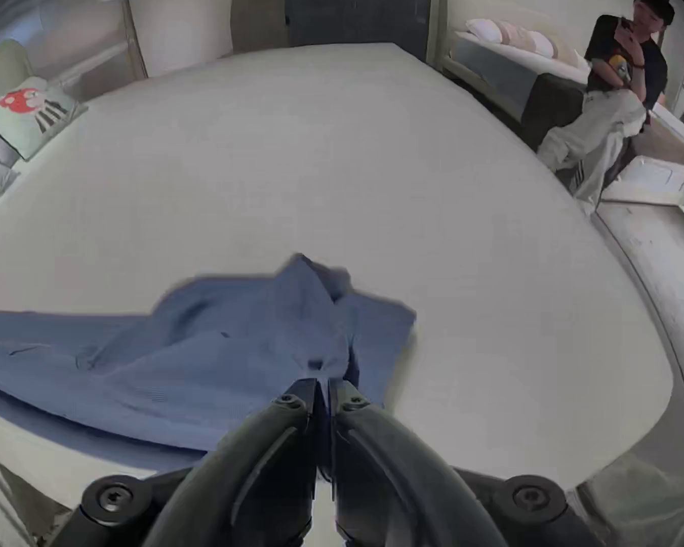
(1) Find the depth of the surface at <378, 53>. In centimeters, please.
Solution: 86.1 cm
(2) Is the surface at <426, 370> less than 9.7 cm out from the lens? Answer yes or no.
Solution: no
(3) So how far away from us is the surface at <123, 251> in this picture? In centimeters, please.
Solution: 28.0 cm
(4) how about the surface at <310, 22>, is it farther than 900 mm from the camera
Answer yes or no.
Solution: yes
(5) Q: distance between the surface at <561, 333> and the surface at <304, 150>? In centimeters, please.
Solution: 40.1 cm
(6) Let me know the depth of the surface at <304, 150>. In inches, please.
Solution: 15.6 in
